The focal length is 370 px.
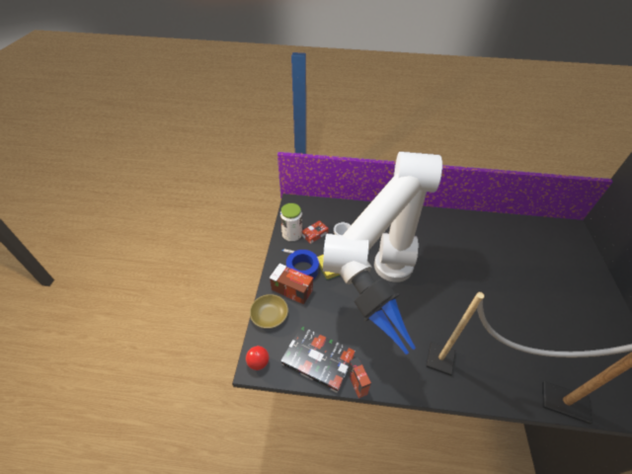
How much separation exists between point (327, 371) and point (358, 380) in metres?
0.110

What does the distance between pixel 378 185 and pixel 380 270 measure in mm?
397

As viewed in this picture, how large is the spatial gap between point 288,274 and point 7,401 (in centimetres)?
176.2

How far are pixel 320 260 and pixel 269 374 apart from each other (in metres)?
0.433

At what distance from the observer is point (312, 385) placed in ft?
3.491

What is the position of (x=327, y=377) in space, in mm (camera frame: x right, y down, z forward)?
(32, 400, 1049)

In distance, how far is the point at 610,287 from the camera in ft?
4.288

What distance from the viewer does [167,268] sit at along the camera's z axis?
245.3 centimetres

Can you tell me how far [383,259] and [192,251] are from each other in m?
1.698

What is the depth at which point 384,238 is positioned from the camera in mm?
1248

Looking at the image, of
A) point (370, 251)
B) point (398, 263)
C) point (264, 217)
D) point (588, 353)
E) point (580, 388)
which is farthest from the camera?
point (264, 217)

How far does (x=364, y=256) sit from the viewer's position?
967mm

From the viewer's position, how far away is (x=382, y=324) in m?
0.943

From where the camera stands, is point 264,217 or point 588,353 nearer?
point 588,353

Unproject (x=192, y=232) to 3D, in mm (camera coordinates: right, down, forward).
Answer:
(-897, -32, 2669)

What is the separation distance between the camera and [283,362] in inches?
42.73

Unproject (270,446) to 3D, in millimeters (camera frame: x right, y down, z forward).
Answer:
(-219, 999, 1756)

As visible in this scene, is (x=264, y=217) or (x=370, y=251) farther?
(x=264, y=217)

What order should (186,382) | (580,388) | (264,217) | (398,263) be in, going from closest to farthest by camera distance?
(580,388) → (398,263) → (186,382) → (264,217)

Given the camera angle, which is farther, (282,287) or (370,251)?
(370,251)

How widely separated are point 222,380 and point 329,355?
1.100m

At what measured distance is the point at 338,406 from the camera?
1.883m

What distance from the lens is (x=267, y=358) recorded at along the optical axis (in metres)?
1.071
